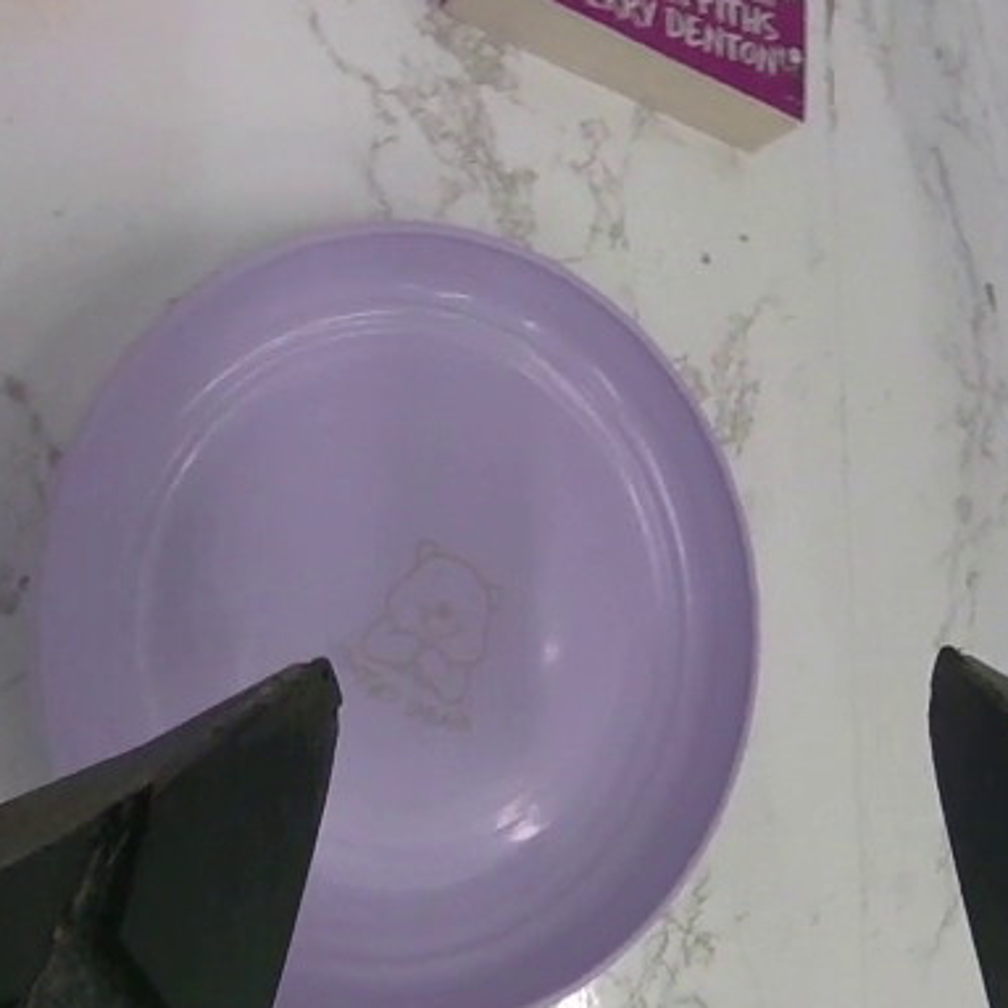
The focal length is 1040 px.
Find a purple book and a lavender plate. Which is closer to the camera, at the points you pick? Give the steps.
Purple book: at (672, 9), depth ≈ 32.2 cm
Lavender plate: at (398, 456), depth ≈ 27.5 cm
Compare the depths: 27.5 < 32.2
Answer: lavender plate
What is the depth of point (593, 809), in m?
0.301
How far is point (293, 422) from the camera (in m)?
0.258
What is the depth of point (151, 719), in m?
0.229
